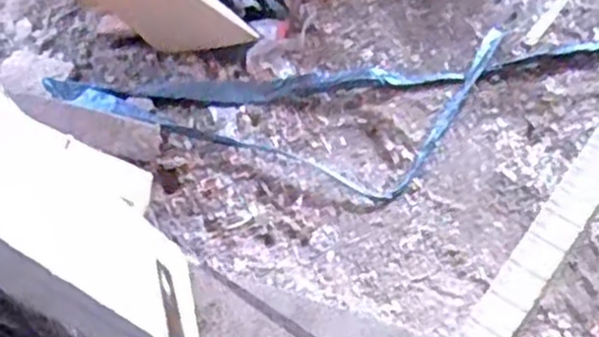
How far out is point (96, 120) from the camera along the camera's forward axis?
2.459 feet

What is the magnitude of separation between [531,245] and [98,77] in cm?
57.4

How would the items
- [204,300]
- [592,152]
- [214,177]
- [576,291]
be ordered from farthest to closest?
[214,177]
[576,291]
[204,300]
[592,152]

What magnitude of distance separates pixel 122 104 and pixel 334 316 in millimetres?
397

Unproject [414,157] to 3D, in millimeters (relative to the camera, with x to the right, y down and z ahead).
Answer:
(123, -12, 808)

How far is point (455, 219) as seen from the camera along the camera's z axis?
767 millimetres

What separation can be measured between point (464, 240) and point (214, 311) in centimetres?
27.9

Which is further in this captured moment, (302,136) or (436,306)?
(302,136)

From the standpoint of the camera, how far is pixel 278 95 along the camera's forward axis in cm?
86.8

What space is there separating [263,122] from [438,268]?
0.841ft

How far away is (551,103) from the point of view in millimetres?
845

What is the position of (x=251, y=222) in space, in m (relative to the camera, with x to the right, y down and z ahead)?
(-0.047, 0.053, 0.760)

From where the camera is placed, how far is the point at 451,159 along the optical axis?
810 millimetres

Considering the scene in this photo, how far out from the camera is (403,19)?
36.84 inches

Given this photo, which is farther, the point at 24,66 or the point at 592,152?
the point at 24,66

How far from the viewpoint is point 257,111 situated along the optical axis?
33.65 inches

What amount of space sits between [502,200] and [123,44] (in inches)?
19.39

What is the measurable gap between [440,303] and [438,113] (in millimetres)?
234

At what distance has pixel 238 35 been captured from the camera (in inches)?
33.92

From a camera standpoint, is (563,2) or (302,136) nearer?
(302,136)

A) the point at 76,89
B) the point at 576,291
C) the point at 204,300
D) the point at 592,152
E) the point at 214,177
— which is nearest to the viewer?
the point at 592,152

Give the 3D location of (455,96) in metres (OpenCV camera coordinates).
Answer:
(0.178, -0.083, 0.856)

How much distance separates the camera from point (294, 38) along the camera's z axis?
0.911 m
